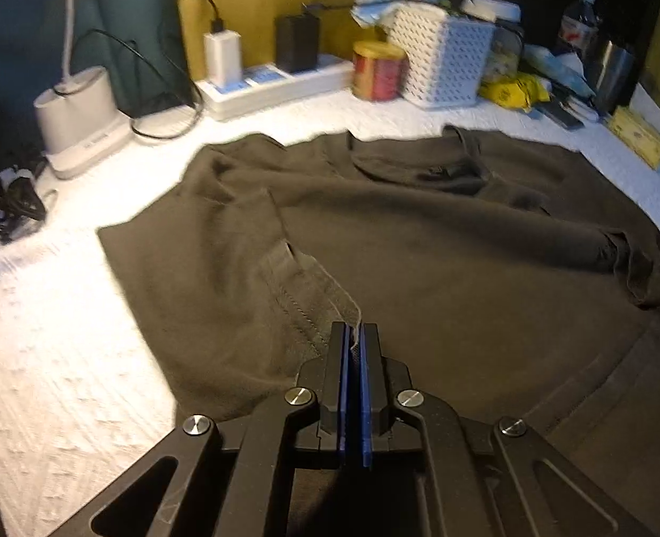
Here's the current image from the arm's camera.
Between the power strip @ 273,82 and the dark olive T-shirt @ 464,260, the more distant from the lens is the power strip.
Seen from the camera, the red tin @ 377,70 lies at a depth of 30.0 centimeters.
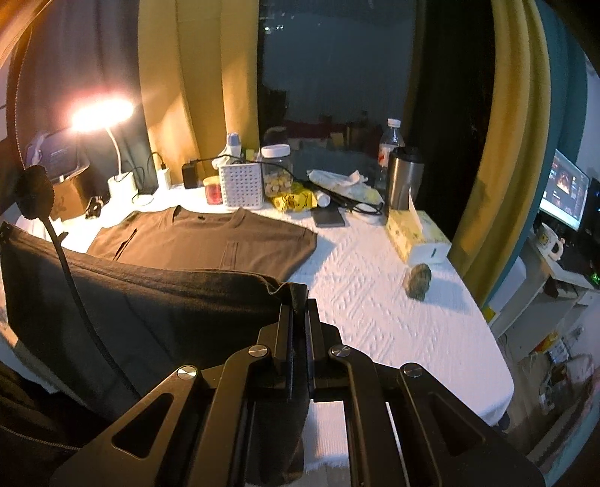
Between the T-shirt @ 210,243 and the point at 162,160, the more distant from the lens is the point at 162,160.
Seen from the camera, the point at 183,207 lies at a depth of 52.3 centimeters.
